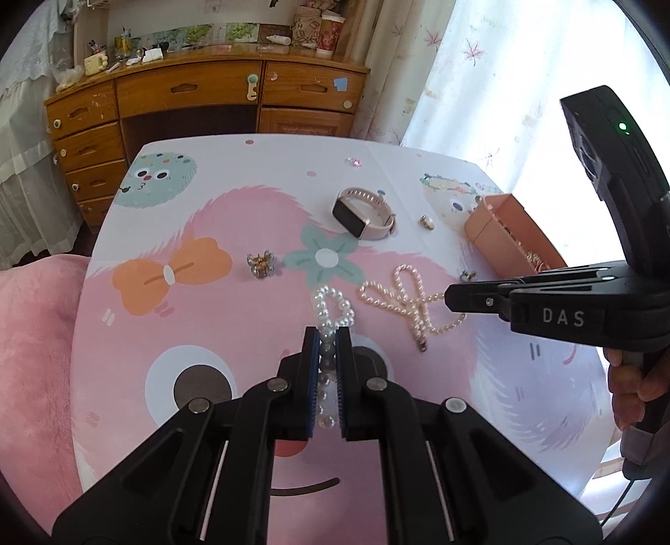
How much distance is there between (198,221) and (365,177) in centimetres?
21.9

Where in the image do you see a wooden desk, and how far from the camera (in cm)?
(201, 97), 61.3 cm

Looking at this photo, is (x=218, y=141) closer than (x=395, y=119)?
Yes

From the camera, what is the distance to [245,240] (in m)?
0.22

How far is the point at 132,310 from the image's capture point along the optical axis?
159 millimetres

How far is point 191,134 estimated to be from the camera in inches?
27.89

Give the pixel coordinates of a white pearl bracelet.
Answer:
(333, 308)

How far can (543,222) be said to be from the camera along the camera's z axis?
360 millimetres

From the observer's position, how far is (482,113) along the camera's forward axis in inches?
18.37

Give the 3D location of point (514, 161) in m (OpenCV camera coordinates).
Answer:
(0.386, -0.211, 0.400)

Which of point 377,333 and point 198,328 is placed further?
point 377,333

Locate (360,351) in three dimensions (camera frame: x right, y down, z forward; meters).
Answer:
(0.025, 0.067, 0.185)

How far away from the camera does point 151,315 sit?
162 millimetres

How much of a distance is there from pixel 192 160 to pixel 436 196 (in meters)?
0.35

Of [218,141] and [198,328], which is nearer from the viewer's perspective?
[198,328]

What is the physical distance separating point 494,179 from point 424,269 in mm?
404

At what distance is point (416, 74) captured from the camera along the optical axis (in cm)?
51.6

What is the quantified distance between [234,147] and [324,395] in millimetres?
331

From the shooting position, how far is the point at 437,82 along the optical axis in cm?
45.2

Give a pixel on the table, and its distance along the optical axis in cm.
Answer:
[447,367], 18.8 cm
